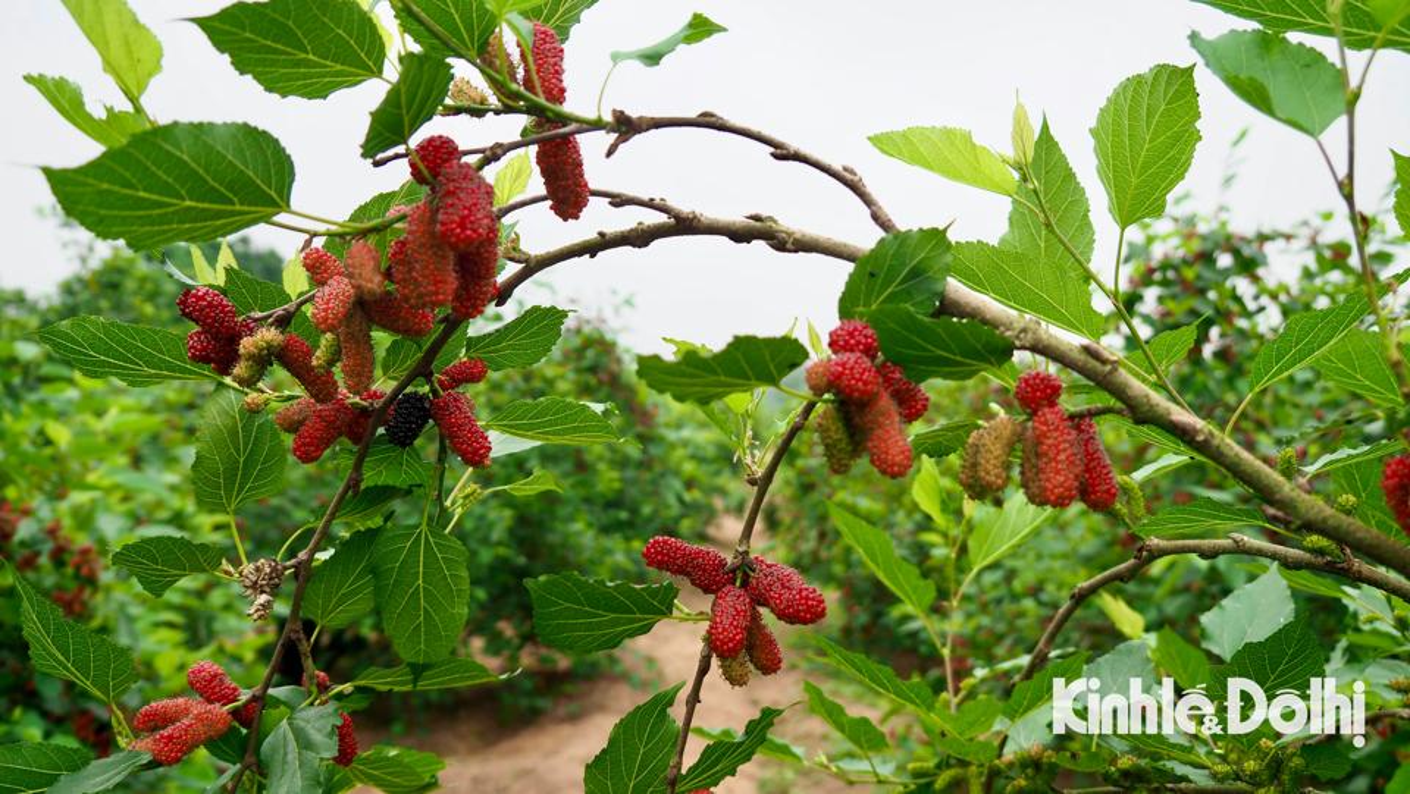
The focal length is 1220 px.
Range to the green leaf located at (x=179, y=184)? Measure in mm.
312 millimetres
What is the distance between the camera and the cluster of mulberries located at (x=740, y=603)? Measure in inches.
14.9 inches
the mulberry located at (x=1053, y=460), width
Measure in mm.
14 millimetres
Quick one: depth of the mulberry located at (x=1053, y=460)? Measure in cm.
31.7 centimetres
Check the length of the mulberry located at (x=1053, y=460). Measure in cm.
2.7 centimetres
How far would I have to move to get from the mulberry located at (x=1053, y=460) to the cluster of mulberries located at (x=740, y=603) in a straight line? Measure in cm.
11.1 centimetres
